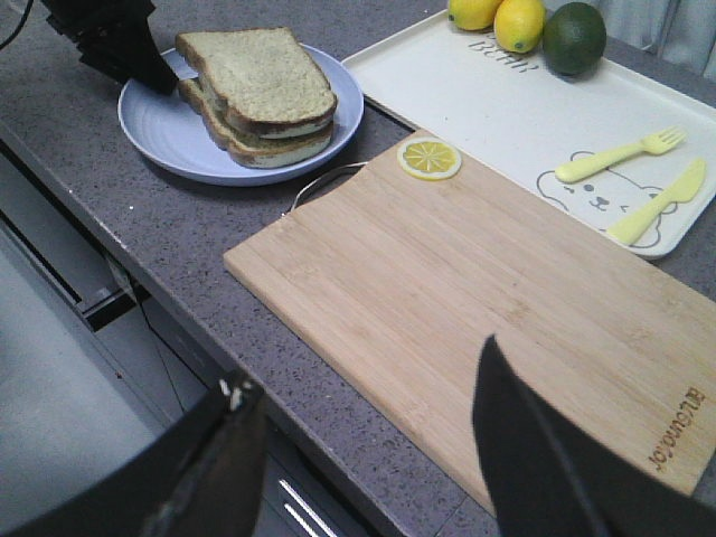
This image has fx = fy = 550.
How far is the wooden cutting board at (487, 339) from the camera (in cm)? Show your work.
True span ≈ 32.8 cm
Opposite edges: (283, 218), (704, 467)
Span in the image = √((704 - 283)² + (467 - 218)²) = 489 px
Distance = focal length × true span / span in the image = 550 × 32.8 / 489 = 36.9 cm
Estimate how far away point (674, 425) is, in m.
0.35
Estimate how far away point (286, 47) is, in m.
0.54
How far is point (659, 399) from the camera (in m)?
0.36
